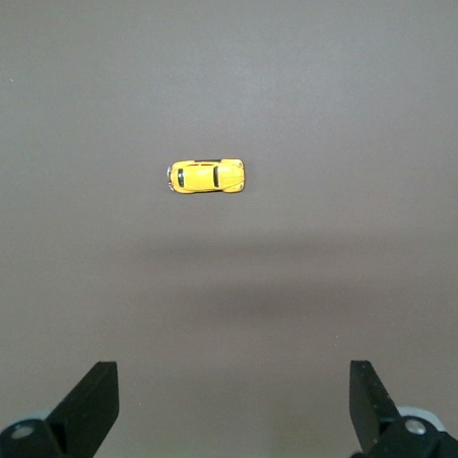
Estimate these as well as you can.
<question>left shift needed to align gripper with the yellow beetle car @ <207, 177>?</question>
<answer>Yes</answer>
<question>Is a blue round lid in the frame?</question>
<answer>No</answer>
